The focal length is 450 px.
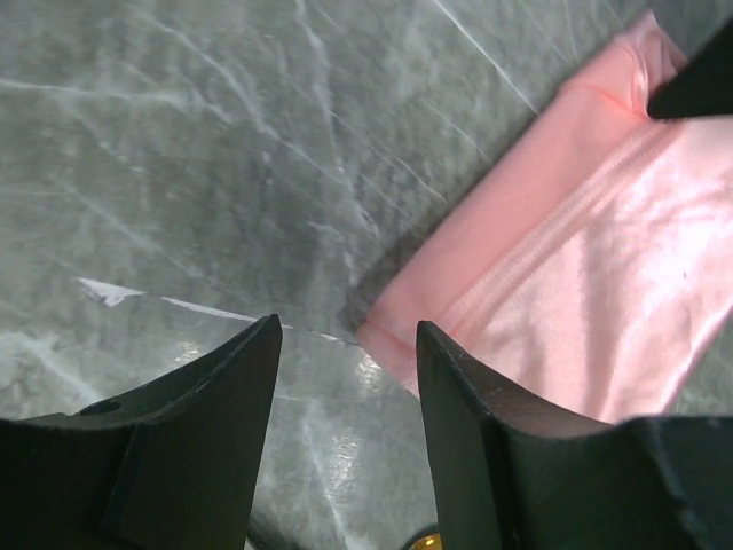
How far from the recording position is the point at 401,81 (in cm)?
22.8

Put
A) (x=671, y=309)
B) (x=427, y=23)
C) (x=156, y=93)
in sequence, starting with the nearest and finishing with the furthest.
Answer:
(x=156, y=93) < (x=427, y=23) < (x=671, y=309)

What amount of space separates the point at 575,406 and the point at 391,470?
0.396 ft

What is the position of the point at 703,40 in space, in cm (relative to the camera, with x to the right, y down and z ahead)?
(20.5, -14.4, 26.9)

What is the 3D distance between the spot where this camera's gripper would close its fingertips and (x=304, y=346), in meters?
0.087

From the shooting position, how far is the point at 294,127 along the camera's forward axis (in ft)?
0.715

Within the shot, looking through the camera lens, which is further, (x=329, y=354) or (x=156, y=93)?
(x=329, y=354)

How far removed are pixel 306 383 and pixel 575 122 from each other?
0.660 feet

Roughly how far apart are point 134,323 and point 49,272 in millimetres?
42

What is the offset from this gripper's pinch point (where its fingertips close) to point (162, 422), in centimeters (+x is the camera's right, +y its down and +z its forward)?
(-2.4, 0.4, -8.3)

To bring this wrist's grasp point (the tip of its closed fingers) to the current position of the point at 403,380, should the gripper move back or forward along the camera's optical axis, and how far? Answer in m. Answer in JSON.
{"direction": "forward", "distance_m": 0.077}

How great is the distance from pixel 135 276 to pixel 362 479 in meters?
0.159

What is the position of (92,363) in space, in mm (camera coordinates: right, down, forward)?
(-127, 40, 207)

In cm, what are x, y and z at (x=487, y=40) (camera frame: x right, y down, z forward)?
(6.5, -12.6, 23.6)

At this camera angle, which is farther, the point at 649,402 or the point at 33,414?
the point at 649,402

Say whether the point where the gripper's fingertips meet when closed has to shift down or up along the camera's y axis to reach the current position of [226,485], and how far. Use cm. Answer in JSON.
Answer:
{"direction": "down", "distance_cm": 2.6}

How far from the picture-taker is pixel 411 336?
21.7cm

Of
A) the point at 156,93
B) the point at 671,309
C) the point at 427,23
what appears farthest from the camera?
the point at 671,309

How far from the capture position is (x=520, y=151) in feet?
0.770

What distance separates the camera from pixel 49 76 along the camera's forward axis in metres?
0.191

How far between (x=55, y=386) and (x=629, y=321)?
1.039ft

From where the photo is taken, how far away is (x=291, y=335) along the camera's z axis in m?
0.228

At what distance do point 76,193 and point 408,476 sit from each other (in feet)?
0.727

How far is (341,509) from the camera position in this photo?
9.66 inches

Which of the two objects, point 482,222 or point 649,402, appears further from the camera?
point 649,402

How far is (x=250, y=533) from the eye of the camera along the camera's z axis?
0.234m

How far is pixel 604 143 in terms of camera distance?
0.252 metres
